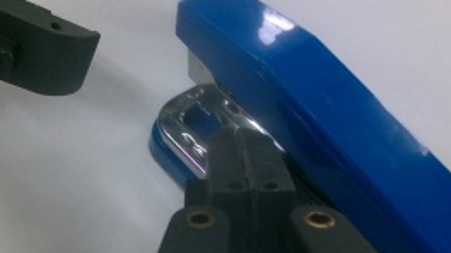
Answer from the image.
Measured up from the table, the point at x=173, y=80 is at 0 mm.
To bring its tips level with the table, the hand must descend 29 mm.
